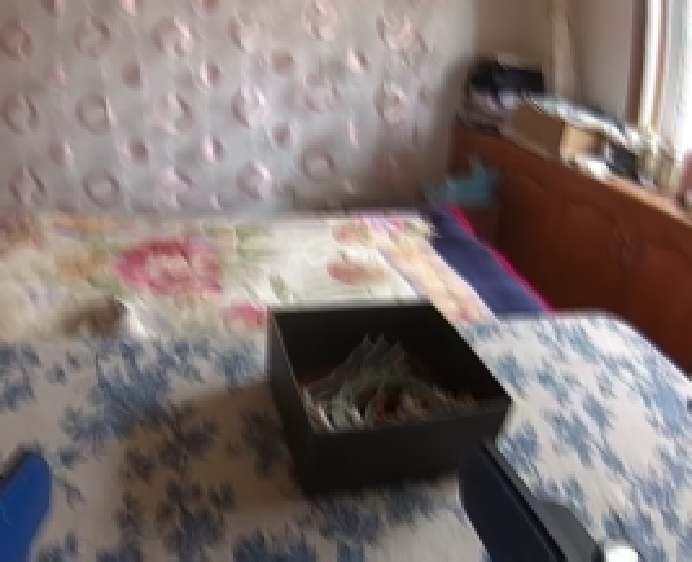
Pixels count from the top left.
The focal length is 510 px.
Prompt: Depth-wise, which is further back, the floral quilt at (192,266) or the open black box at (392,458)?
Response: The floral quilt.

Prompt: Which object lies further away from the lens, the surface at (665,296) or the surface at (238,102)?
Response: The surface at (238,102).

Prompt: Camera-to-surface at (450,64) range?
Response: 2202 millimetres.

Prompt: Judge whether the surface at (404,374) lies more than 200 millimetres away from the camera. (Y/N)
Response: Y.

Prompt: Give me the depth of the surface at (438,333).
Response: 374 millimetres.

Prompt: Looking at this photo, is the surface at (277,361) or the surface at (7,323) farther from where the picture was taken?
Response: The surface at (7,323).

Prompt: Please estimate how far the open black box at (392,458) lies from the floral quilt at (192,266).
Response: 1015 millimetres.

